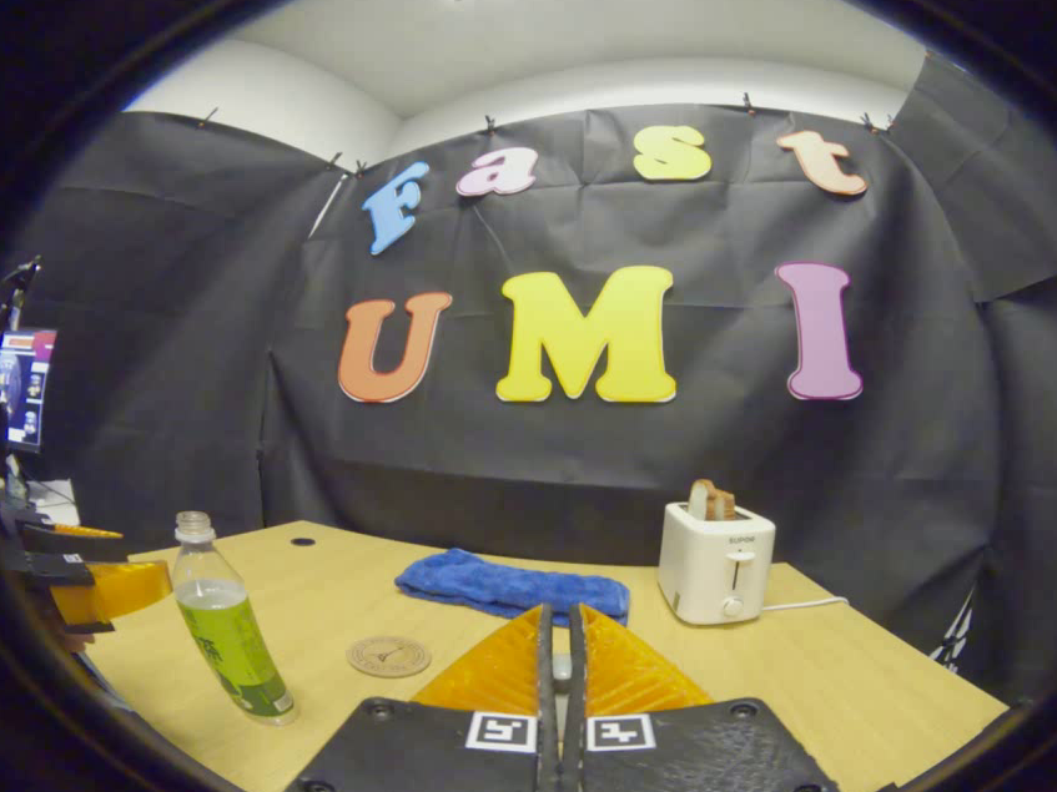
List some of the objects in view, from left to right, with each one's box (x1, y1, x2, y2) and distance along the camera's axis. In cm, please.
1. orange letter: [338, 292, 452, 403], 90.3 cm
2. round wooden coaster: [347, 636, 431, 677], 34.0 cm
3. blue letter: [362, 161, 429, 256], 103.2 cm
4. blue towel: [396, 549, 629, 626], 57.9 cm
5. pink letter: [455, 147, 538, 197], 93.4 cm
6. yellow letter: [497, 266, 676, 403], 77.1 cm
7. yellow letter: [633, 126, 711, 180], 80.6 cm
8. white toaster: [658, 503, 775, 625], 46.5 cm
9. pink letter: [776, 262, 862, 400], 62.2 cm

